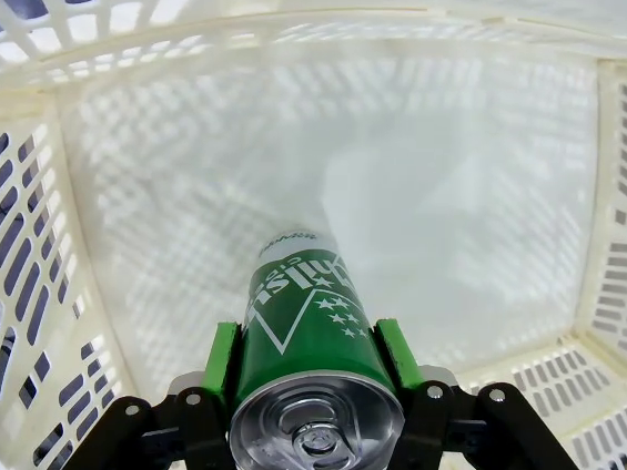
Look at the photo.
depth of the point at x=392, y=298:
251 mm
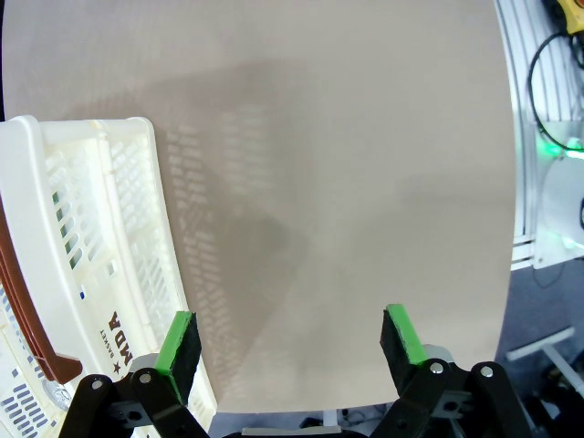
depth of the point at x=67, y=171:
178 mm
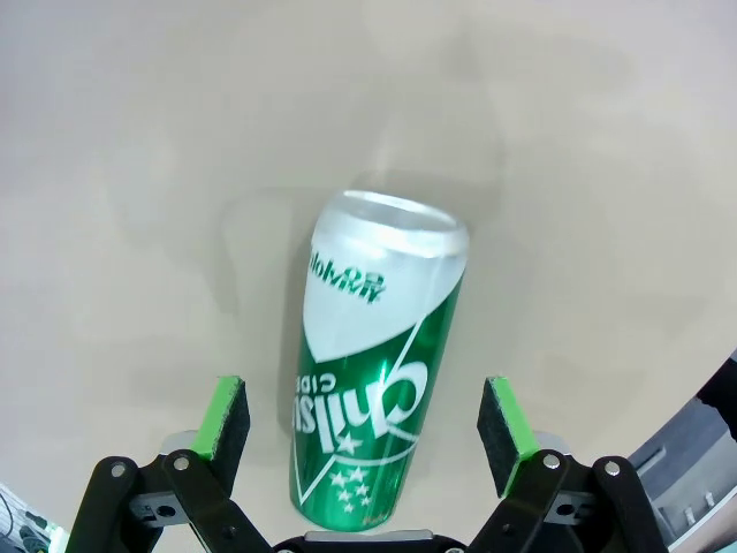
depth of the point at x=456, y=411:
203 mm
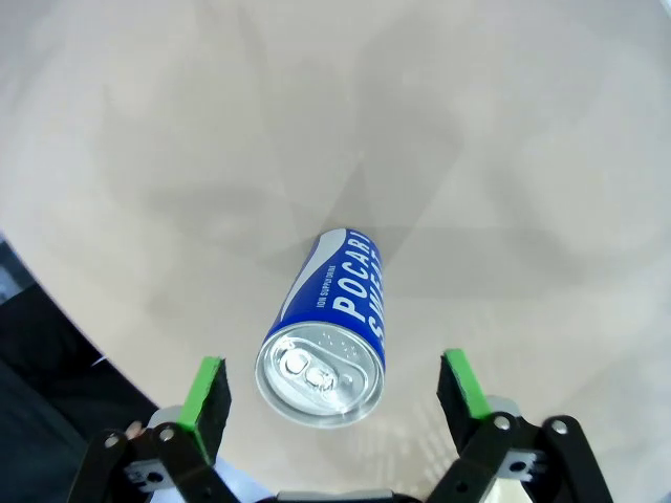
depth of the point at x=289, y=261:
270 mm
